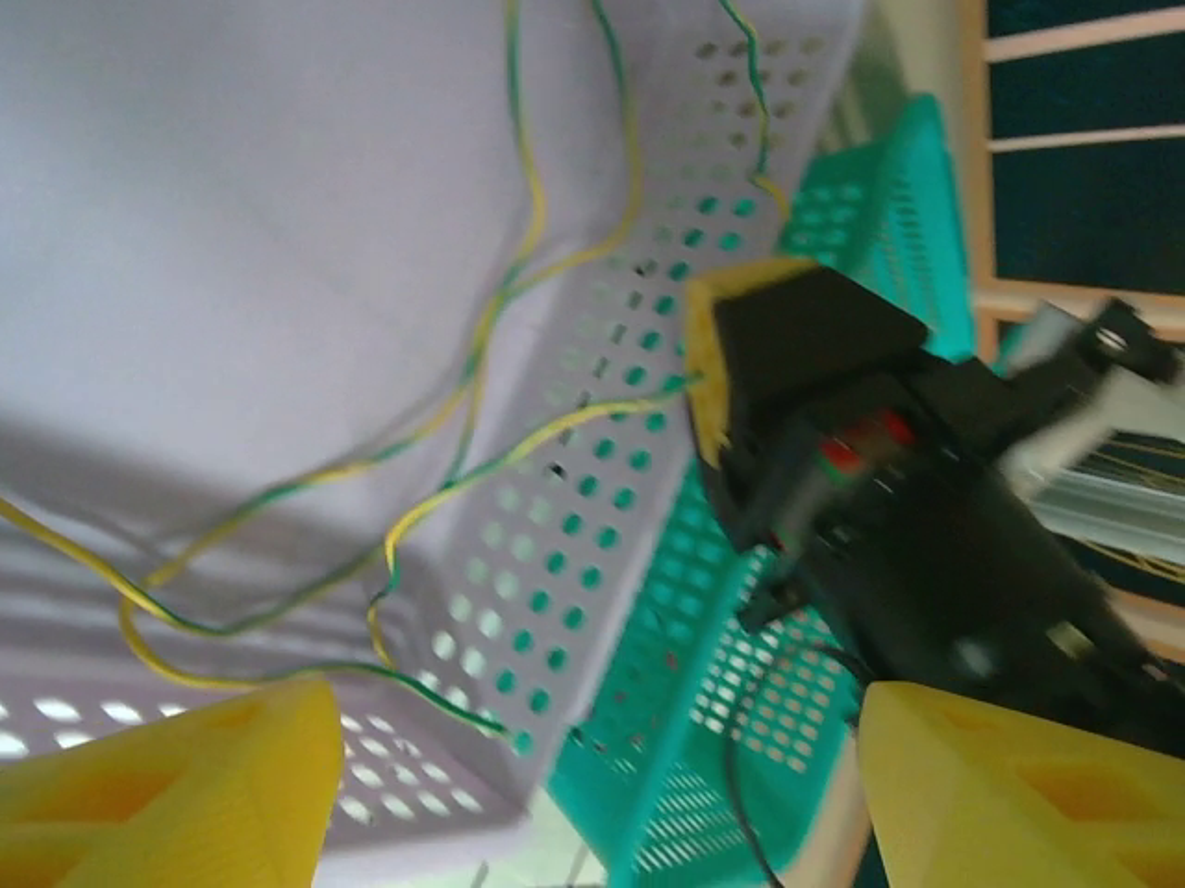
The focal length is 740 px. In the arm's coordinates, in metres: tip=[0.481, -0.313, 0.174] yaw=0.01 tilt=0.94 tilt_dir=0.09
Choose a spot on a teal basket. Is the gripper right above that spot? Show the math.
Teal basket: pixel (639, 768)
Going straight down, the gripper lands at: (89, 442)
Gap right in the picture ≈ 0.101 m
Gap up in the picture ≈ -0.129 m
Picture right, in the arm's axes = (cos(yaw), sin(yaw)) = (cos(0.01), sin(0.01)) = (1.000, 0.010)
Picture up, in the arm's axes = (-sin(yaw), cos(yaw)) = (-0.010, 1.000)
Move = gap right × picture right + gap up × picture up = 0.101 × (1.000, 0.010) + (-0.129) × (-0.010, 1.000) = (0.102, -0.128) m
Target = tip + move = (0.481, -0.313) + (0.102, -0.128) = (0.583, -0.441) m
Length of the move = √(0.102² + (-0.128)²) = 0.164 m
Lined up (within 0.02 m)? 0.164 ≥ 0.02, so no
